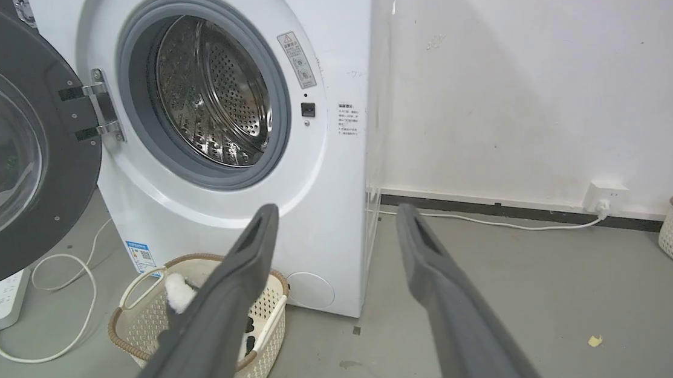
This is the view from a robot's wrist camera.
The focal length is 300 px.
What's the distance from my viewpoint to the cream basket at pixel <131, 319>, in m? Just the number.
0.543
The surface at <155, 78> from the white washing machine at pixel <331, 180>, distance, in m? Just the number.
0.420
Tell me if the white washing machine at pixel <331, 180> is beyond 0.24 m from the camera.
Yes.
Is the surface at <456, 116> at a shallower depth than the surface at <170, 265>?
No.
